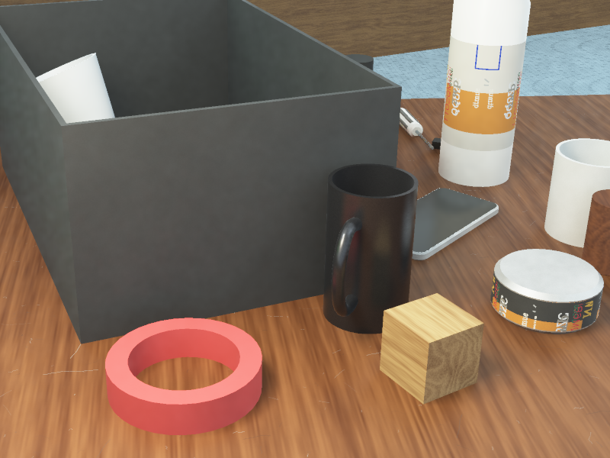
Depth to the phone at (447, 220), please. [centimetres] Round it. Answer in JSON.
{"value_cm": 89}
What's the depth of the cube at (431, 347) in this frame, in centimetres? Round it. Answer in JSON.
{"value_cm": 62}
Is the can at (547, 291) out past 29 centimeters from the camera? Answer in JSON.
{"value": true}
